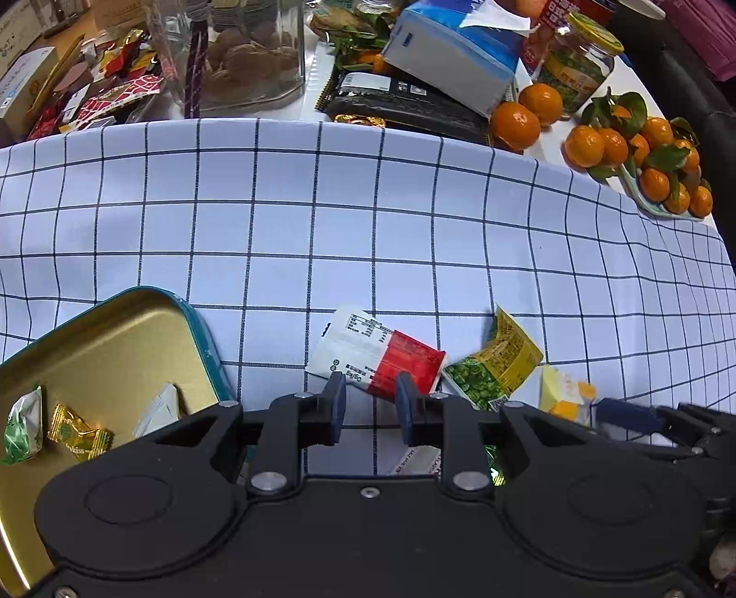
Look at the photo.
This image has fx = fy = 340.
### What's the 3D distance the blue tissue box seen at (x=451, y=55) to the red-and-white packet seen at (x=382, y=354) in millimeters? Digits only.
228

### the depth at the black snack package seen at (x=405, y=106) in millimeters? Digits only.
242

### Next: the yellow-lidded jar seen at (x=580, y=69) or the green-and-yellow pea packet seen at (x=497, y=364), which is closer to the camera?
green-and-yellow pea packet

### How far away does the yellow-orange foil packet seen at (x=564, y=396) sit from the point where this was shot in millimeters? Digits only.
203

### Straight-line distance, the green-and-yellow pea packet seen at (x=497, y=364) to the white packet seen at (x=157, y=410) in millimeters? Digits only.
202

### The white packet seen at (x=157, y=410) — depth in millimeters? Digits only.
165

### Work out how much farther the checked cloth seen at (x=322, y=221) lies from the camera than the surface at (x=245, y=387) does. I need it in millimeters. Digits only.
30

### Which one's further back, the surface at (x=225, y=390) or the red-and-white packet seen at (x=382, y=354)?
red-and-white packet seen at (x=382, y=354)

